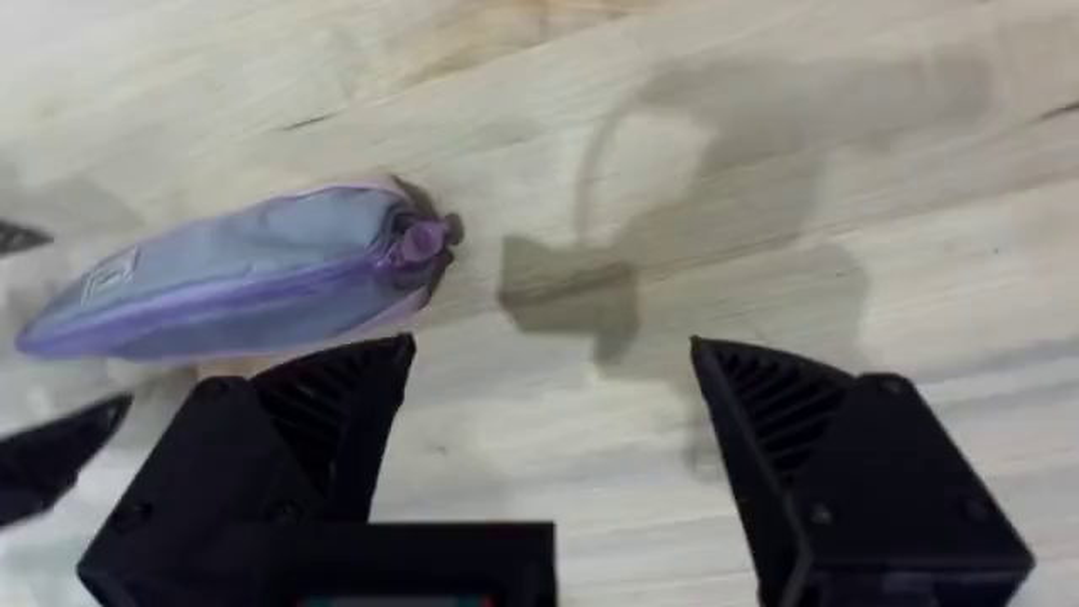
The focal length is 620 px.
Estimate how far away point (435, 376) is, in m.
0.380
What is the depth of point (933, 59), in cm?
30.4
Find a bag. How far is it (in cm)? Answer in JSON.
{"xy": [275, 277], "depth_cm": 29.5}
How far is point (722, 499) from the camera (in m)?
0.363
